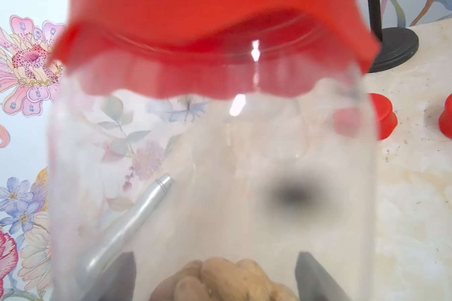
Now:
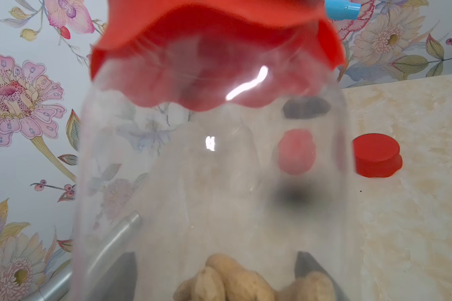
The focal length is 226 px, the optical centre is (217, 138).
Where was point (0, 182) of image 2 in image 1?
[38, 151]
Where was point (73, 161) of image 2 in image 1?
[106, 127]
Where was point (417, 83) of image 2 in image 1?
out of view
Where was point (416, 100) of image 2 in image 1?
out of view
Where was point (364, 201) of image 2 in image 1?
out of view
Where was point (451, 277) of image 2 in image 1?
out of view
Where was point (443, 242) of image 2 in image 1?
out of view
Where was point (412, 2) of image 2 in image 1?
out of view
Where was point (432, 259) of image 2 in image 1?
out of view
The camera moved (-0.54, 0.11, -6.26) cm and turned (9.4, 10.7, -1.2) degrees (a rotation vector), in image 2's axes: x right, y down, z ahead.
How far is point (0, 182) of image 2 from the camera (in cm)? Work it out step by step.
Match in image 1: (38, 151)
Lens distortion: small
Corrected for the turn = (38, 151) rotated by (-9.4, -10.7, 1.2) degrees = (-51, 190)
Parallax in x = -51 - 0 = -51 px
Pixels from centre = -51 - 217 = -268 px
Depth = (focal length × move right - pixels from centre × move ahead) / parallax = (226 × (-0.54) - (-268) × (-6.26)) / (-51) = (-122.04 - 1677.68) / (-51) = -1799.72 / (-51) = 35.3 cm
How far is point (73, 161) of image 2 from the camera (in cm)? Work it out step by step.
Match in image 1: (106, 127)
Lens distortion: small
Corrected for the turn = (106, 127) rotated by (-9.4, -10.7, 1.2) degrees = (47, 162)
Parallax in x = 47 - 73 = -26 px
Pixels from centre = 47 - 217 = -170 px
Depth = (focal length × move right - pixels from centre × move ahead) / parallax = (226 × (-0.54) - (-170) × (-6.26)) / (-26) = (-122.04 - 1064.2) / (-26) = -1186.24 / (-26) = 45.6 cm
